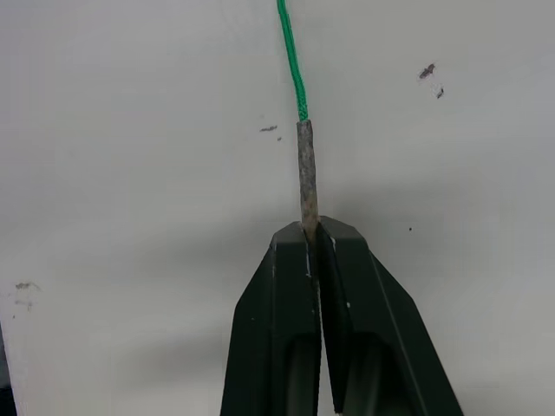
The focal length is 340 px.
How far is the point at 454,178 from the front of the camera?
0.380 feet

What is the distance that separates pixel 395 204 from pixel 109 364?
108 millimetres

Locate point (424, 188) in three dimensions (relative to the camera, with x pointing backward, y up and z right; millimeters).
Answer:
(-115, 6, 50)

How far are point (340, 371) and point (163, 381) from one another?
6.9cm

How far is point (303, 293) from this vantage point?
0.215 ft

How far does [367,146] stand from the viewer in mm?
117

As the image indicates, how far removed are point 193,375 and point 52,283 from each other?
58 mm

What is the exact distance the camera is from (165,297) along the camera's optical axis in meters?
0.11

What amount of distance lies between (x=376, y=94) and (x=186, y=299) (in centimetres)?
9.6

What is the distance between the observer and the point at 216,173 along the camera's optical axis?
117mm

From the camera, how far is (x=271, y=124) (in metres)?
0.12

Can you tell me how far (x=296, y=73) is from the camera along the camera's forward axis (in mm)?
120

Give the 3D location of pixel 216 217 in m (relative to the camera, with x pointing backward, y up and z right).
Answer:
(-0.115, -0.004, -0.021)

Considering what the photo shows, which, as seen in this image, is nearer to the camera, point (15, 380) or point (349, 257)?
point (349, 257)

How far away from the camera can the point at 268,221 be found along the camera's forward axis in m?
0.11

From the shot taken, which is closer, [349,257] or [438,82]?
[349,257]

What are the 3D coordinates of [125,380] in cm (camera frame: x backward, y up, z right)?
(-10.9, -5.7, -4.9)

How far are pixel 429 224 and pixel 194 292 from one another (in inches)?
3.22

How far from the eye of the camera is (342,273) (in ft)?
0.23

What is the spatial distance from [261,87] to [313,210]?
49 mm
